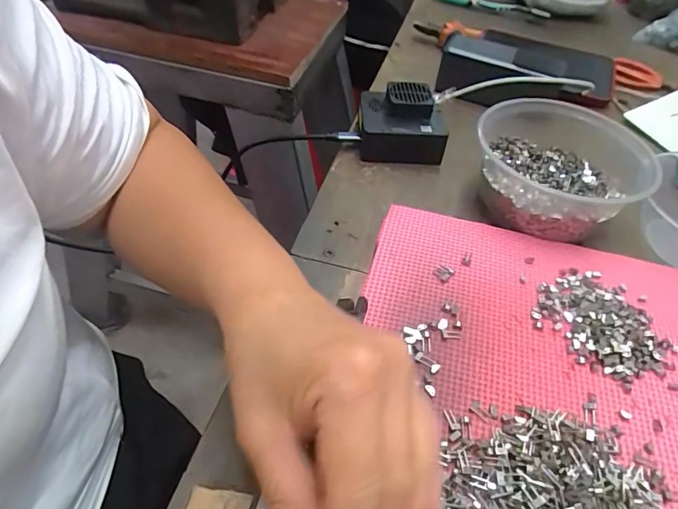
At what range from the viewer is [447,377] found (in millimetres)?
252

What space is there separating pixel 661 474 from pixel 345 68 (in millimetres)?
793

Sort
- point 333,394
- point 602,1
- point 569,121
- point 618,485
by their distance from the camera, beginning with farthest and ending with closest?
point 602,1 → point 569,121 → point 618,485 → point 333,394

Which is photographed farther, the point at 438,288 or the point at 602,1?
the point at 602,1

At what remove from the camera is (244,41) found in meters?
0.63

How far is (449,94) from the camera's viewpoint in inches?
16.97

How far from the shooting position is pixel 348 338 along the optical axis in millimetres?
169

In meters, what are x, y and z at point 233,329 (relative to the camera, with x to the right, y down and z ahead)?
(-0.046, 0.033, 0.197)

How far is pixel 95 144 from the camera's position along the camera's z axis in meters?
0.26

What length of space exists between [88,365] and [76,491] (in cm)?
7.7

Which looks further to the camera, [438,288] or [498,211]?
[498,211]

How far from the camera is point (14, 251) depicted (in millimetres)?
213

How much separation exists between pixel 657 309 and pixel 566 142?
0.548 feet

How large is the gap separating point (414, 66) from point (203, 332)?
741mm

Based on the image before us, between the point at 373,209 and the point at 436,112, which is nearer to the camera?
the point at 373,209

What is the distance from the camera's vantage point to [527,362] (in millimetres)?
261

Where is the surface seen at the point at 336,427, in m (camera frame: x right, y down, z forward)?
(0.000, 0.059, 0.153)

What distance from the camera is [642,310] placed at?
28.7 cm

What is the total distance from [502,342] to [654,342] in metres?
0.10

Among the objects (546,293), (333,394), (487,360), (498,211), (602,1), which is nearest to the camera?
(333,394)

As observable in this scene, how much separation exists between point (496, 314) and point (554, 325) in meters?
0.04

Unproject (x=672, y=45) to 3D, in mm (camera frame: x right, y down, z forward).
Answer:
(509, -319, 645)

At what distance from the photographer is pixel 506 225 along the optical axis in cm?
34.5
